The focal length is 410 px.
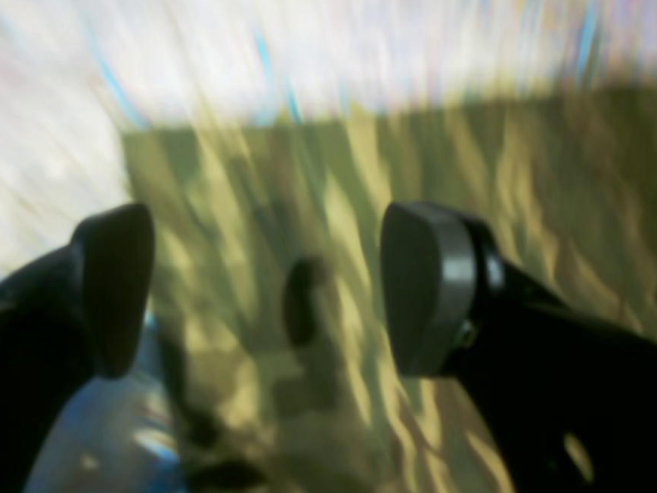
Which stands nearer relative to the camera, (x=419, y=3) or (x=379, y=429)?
(x=379, y=429)

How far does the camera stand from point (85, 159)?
0.16 metres

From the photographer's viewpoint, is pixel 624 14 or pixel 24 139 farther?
pixel 624 14

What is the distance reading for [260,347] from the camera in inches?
6.46

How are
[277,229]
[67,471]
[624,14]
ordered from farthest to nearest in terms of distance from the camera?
[624,14], [277,229], [67,471]

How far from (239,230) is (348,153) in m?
0.07

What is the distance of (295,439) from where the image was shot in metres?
0.16

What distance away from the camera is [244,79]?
0.20 m

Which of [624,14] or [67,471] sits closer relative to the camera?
[67,471]

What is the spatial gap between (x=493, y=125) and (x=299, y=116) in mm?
110

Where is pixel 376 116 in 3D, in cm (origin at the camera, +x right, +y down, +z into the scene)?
(2.3, -6.5, 21.2)

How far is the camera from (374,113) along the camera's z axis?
0.21 metres

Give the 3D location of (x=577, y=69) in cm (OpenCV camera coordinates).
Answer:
(14.9, -10.7, 26.8)

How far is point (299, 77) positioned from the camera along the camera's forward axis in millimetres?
204

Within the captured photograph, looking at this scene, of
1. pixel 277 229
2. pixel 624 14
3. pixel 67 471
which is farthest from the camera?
pixel 624 14

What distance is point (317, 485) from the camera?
0.15m

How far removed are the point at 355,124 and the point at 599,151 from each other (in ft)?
0.51

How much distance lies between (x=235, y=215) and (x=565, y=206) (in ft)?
0.60

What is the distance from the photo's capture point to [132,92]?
6.91 inches

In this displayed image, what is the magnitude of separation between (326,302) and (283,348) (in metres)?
0.03

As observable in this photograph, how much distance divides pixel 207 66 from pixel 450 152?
0.422 ft

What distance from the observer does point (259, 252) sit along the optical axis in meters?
0.17

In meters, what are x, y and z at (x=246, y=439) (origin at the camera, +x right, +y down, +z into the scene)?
(-0.032, 0.074, 0.152)
